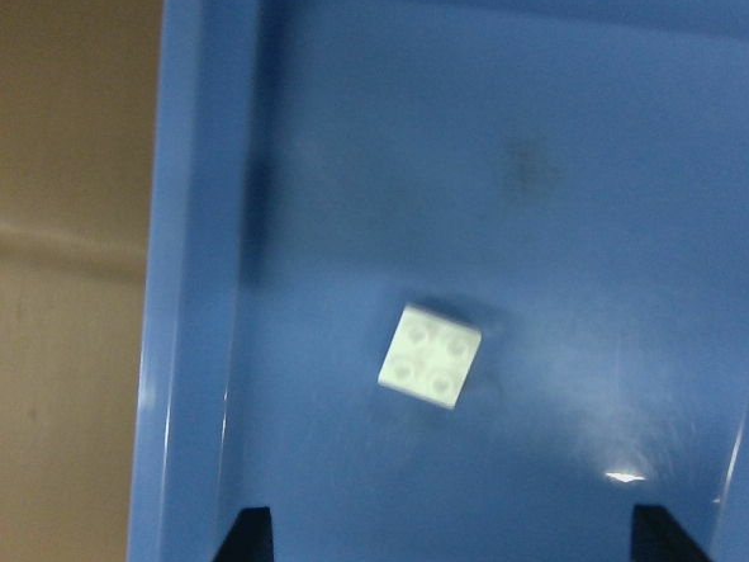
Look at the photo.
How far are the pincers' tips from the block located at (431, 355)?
approximately 4.3 inches
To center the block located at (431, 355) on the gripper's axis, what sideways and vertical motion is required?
left: 0.1 inches and up: 0.9 inches
